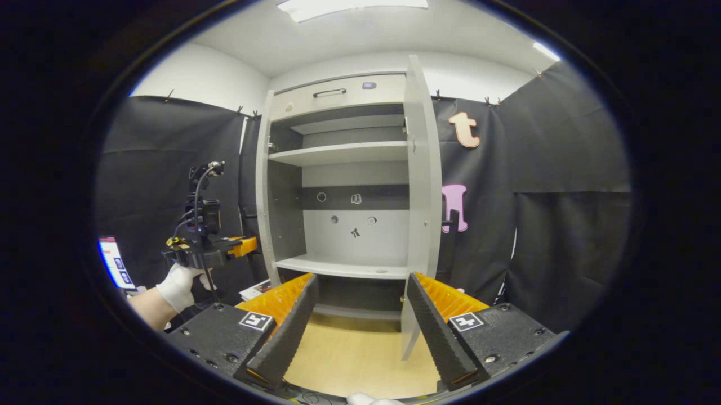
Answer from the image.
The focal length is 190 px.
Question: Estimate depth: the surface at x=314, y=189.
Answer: 899 millimetres, roughly.

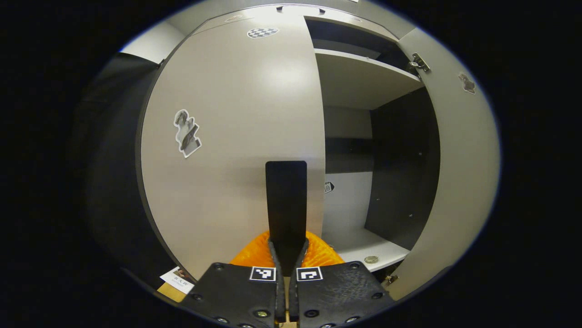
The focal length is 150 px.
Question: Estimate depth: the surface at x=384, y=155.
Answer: 360 millimetres, roughly.

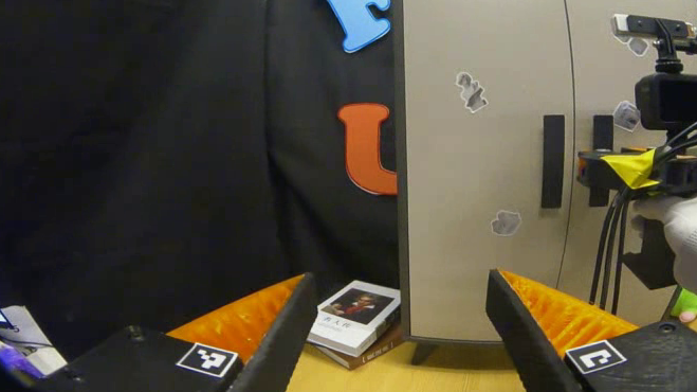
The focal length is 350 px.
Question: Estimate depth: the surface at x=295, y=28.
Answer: 974 millimetres, roughly.

